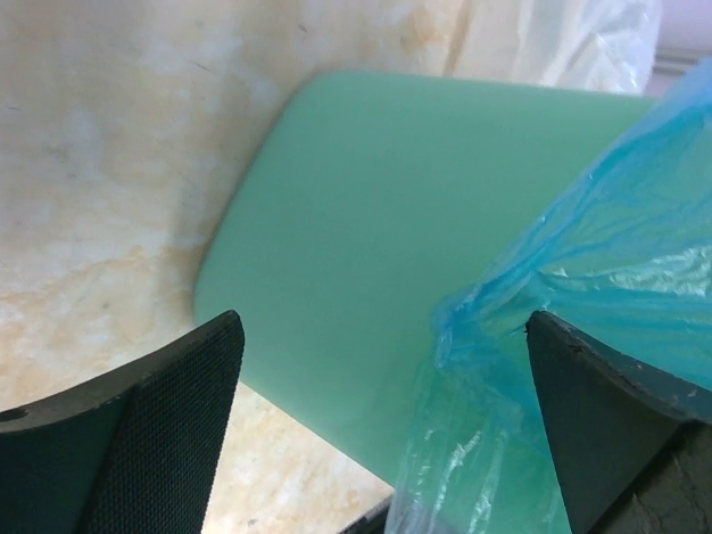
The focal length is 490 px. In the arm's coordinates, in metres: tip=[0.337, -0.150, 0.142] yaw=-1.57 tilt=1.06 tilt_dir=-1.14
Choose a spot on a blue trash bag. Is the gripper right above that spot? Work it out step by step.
Blue trash bag: at (687, 255)
Going straight down, the gripper lands at: (132, 232)
Offset right in the image ≈ 0.051 m
Offset up in the image ≈ 0.021 m (measured in the arm's xy plane; from this camera angle, the point appears below the landing spot)
Image right, in the arm's axes = (cos(yaw), sin(yaw)) = (cos(-1.57), sin(-1.57)) = (0.001, -1.000)
Image up, in the arm's axes = (-sin(yaw), cos(yaw)) = (1.000, 0.001)
Move = offset right × image right + offset up × image up = 0.051 × (0.001, -1.000) + 0.021 × (1.000, 0.001) = (0.021, -0.051) m
New position = tip + move = (0.337, -0.150) + (0.021, -0.051) = (0.358, -0.201) m
Distance to move = √(0.021² + (-0.051)²) = 0.055 m
Lined up (within 0.02 m)? 0.055 ≥ 0.02, so no
